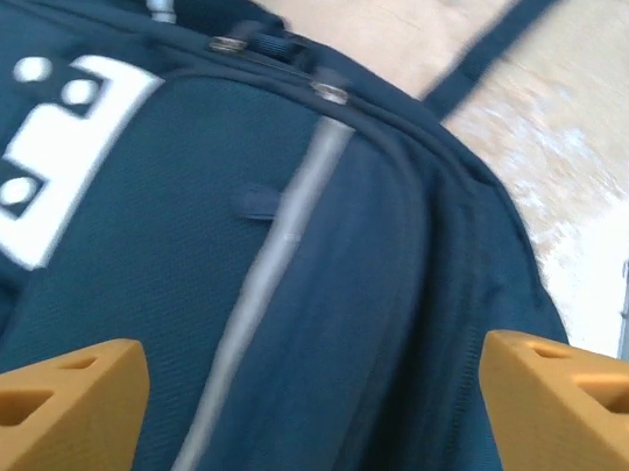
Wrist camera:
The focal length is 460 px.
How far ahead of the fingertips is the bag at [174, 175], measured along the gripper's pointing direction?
about 108 mm
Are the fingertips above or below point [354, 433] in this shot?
above
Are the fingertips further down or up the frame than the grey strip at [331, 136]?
down
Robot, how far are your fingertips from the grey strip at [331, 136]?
about 95 mm
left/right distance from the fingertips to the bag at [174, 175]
left: 58 mm
